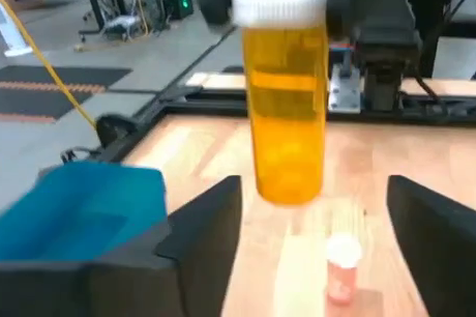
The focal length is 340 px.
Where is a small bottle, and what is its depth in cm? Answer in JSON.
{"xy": [277, 2], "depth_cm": 7.4}
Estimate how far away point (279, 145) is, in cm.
9.4
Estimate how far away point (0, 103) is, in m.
2.622
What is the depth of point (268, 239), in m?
0.343
